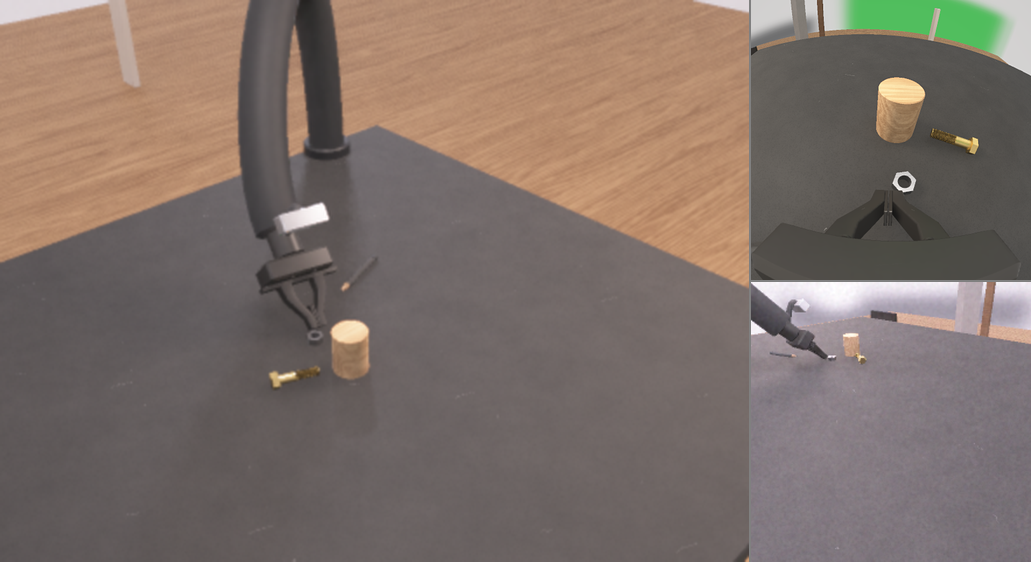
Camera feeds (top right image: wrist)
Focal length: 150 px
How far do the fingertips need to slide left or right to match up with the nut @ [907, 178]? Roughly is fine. right by 2cm
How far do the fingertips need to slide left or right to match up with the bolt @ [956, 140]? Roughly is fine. right by 8cm
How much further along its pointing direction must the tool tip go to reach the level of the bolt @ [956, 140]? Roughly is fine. around 5cm
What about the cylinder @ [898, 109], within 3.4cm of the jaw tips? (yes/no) no
